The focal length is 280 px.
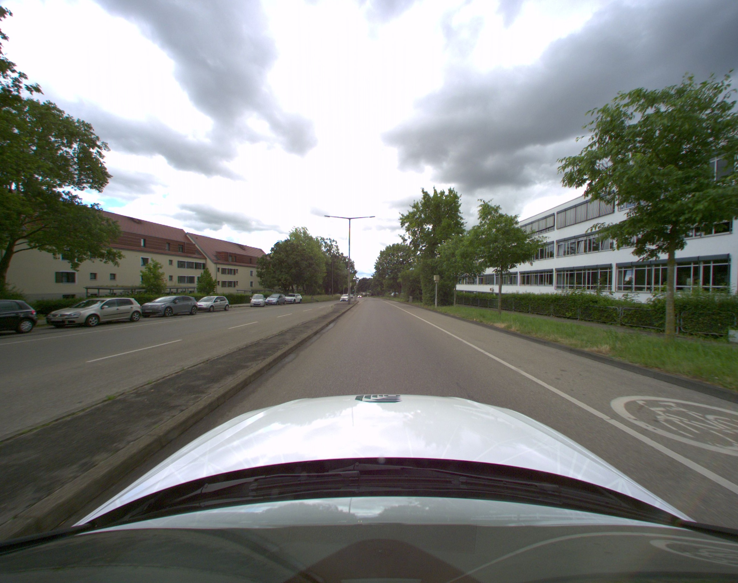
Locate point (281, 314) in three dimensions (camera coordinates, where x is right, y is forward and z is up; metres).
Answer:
(-7.15, 21.30, -1.84)

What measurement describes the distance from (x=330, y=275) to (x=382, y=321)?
66.3 m

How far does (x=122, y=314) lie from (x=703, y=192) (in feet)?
77.7

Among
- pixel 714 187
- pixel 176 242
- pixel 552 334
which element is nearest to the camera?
pixel 714 187

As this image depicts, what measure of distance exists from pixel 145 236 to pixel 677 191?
194 feet

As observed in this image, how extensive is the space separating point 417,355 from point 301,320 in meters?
10.5

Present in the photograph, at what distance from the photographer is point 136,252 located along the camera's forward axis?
4303cm

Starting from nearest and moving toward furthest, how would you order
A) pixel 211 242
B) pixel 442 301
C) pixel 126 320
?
pixel 126 320, pixel 442 301, pixel 211 242

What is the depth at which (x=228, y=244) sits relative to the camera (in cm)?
6947

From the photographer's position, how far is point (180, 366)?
600cm

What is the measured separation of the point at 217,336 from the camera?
34.3 feet

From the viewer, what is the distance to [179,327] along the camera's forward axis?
1360cm

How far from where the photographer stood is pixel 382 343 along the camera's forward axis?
333 inches

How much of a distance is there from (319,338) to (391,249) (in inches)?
2428

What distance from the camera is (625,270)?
2663 centimetres

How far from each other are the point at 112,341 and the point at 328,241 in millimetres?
71188

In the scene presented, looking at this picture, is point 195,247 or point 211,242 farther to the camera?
point 211,242

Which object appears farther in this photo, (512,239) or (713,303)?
(512,239)

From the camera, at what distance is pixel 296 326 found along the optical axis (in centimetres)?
1193

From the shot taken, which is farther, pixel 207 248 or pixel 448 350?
pixel 207 248

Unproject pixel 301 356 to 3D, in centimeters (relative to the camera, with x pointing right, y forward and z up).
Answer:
(-179, 674, -161)

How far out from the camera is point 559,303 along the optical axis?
17857 millimetres

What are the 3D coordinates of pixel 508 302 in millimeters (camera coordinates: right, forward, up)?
(11902, 24376, -1086)
